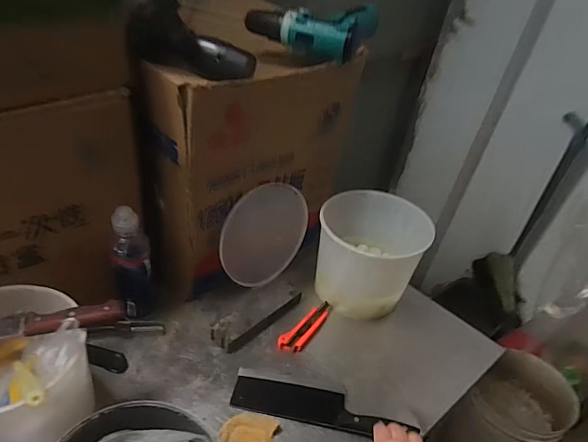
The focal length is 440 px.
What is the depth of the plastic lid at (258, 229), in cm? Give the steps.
Edges: (264, 183), (264, 285)
True span across the line of sight ≈ 20.3 cm
Span in the image = 285 - 183 = 102 px
Depth = focal length · true span / span in the image = 440 · 20.3 / 102 = 87.6 cm
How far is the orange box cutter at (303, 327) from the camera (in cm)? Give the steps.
Edges: (279, 348), (330, 306)
True span across the line of sight ≈ 12.8 cm
Span in the image = √((330 - 279)² + (348 - 306)²) = 66 px
Depth = focal length · true span / span in the image = 440 · 12.8 / 66 = 85.3 cm
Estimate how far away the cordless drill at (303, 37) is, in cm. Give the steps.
Edges: (245, 28), (378, 23)
True span across the line of sight ≈ 22.3 cm
Span in the image = √((378 - 245)² + (28 - 23)²) = 133 px
Depth = focal length · true span / span in the image = 440 · 22.3 / 133 = 73.8 cm
